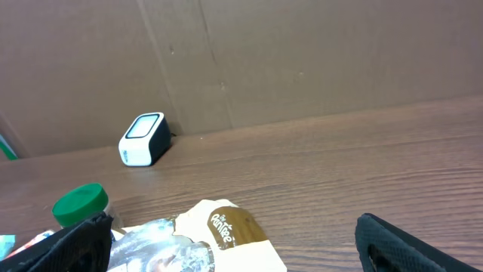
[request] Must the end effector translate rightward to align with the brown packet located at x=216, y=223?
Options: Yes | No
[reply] No
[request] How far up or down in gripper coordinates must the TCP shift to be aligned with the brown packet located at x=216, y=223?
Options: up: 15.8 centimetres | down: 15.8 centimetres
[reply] down: 15.8 centimetres
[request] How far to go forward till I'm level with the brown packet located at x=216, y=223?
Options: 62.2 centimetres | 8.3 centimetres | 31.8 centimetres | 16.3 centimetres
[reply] 16.3 centimetres
